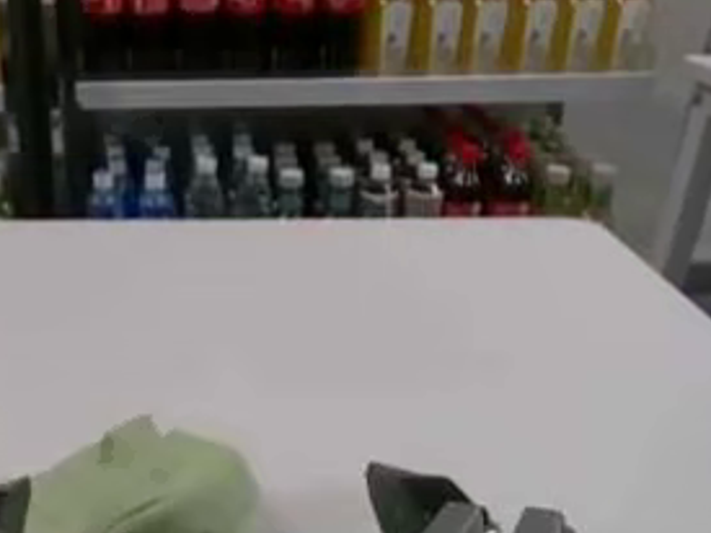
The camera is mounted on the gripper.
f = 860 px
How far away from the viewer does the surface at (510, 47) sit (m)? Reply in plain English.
In this image, the depth of the surface at (510, 47) is roughly 1.375 metres.
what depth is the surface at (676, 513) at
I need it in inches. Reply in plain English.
Measured from the camera, the surface at (676, 513) is 15.5 inches away.
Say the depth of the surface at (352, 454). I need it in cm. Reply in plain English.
The surface at (352, 454) lies at roughly 40.7 centimetres from the camera.
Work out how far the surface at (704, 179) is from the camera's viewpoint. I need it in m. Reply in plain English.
The distance from the camera to the surface at (704, 179) is 1.291 metres.
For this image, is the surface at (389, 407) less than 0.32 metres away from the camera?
No.
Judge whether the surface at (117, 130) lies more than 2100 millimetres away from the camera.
No.
